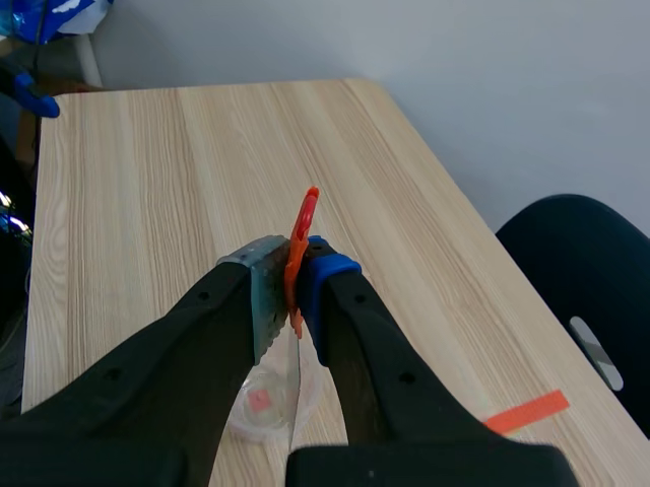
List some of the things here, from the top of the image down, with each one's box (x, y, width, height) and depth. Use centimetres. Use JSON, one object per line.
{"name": "black chair", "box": [497, 195, 153, 242], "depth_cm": 55.8}
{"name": "clear plastic cup", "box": [228, 325, 94, 117], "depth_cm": 38.5}
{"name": "red tape strip", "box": [483, 390, 86, 44], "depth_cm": 41.8}

